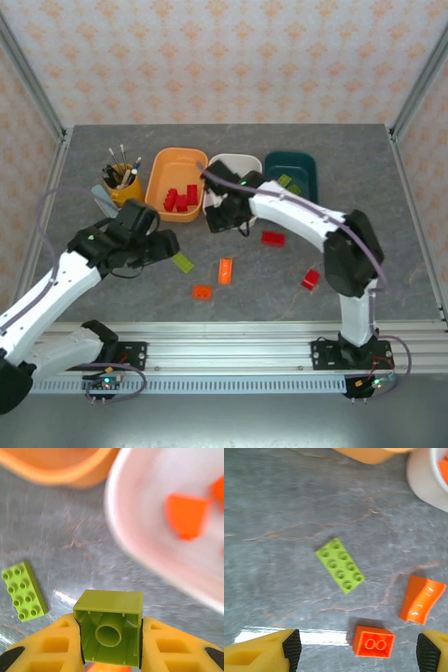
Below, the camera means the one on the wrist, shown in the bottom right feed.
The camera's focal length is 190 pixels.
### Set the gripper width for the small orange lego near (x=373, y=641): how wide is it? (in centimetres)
3.5cm.

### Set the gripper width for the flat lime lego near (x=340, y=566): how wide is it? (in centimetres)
3.2cm.

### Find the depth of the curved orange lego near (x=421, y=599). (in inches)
10.3in.

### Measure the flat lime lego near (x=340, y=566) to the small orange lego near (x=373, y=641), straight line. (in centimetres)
10.3cm.

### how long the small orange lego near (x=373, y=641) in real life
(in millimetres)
52mm.

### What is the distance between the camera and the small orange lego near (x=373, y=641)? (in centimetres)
24.4cm.

